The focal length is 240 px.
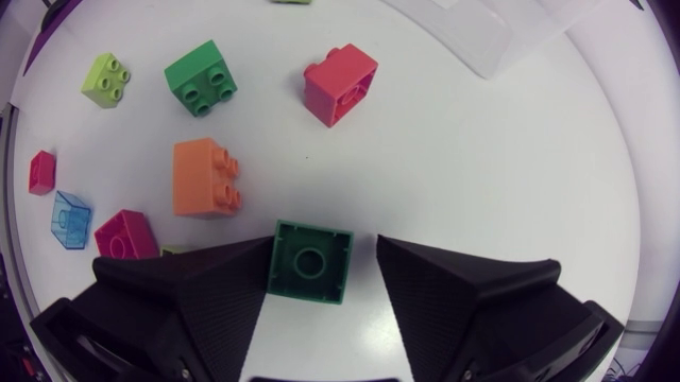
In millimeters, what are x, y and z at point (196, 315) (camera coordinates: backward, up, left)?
(-48, -35, 34)

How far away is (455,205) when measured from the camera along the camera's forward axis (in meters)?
0.127

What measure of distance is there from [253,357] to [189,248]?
0.226ft

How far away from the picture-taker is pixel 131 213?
0.313ft

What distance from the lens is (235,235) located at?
0.115 m

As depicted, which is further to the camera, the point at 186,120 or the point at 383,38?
the point at 383,38

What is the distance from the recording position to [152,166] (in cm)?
11.7

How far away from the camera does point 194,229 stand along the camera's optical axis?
113 millimetres

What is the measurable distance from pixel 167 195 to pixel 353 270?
110mm

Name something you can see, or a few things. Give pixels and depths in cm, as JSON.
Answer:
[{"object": "orange plastic brick", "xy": [204, 177], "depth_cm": 8.8}]

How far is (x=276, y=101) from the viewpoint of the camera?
0.131 meters

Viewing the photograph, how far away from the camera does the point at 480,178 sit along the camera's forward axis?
0.434 feet

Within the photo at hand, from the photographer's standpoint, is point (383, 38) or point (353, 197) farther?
point (383, 38)

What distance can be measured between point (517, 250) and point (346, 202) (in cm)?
12.7

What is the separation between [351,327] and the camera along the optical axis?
0.357 ft

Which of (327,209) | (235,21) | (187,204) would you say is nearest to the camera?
(187,204)

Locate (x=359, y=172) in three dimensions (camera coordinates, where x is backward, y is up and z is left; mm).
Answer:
(-127, 3, -15)

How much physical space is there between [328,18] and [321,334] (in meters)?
0.203
